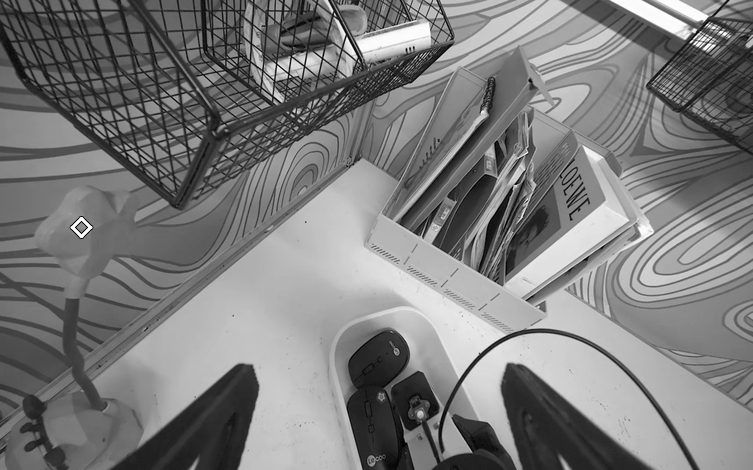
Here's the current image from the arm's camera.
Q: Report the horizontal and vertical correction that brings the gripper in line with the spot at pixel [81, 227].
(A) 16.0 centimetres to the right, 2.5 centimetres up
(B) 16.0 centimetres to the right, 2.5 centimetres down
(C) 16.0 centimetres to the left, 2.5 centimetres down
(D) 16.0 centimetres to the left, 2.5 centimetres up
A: D
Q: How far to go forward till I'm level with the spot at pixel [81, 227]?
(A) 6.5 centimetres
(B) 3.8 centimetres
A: A
